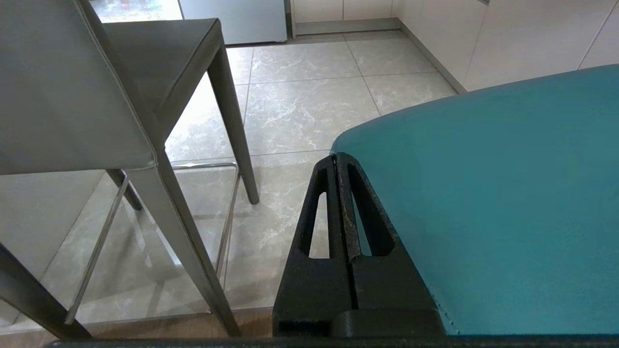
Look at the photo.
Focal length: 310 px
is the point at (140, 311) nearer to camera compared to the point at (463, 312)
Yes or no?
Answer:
No
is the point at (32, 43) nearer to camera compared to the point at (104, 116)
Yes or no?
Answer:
Yes
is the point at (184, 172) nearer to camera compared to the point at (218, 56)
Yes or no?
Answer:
No
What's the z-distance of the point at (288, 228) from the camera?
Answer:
It's about 95.5 cm away.
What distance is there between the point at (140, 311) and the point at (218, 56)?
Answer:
Looks like 64.7 cm.
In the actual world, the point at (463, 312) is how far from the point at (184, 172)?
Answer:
Approximately 114.0 cm.
